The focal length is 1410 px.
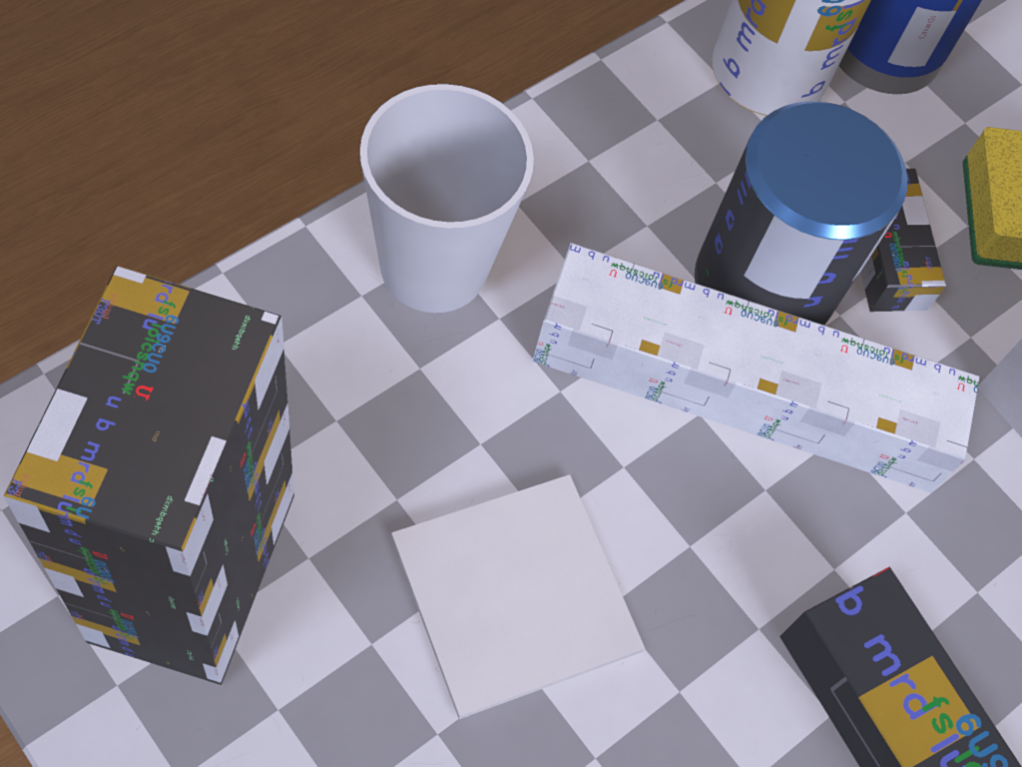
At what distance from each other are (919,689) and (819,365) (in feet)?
0.51

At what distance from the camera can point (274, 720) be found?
0.60m

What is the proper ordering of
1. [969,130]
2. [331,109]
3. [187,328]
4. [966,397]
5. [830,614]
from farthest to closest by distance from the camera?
1. [331,109]
2. [969,130]
3. [966,397]
4. [830,614]
5. [187,328]

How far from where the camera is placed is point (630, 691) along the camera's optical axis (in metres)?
0.62

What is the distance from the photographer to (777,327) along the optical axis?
2.182 feet

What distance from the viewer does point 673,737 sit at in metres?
0.62

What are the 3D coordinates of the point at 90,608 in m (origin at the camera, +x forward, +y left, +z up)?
(0.551, 0.164, -0.088)

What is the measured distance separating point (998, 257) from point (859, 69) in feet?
0.44

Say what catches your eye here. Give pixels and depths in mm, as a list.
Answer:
- box [758,370]: 654 mm
- tile [515,595]: 631 mm

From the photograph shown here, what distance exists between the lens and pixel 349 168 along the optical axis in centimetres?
172.6

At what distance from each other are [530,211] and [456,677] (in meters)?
0.25

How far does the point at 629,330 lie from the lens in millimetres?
655

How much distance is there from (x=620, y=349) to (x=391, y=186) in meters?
0.14

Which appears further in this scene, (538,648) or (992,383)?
(992,383)

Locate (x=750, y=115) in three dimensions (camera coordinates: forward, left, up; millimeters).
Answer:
(773, -131, 147)

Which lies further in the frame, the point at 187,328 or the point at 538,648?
the point at 538,648

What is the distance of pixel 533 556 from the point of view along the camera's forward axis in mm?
640

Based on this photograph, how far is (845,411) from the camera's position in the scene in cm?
64.9
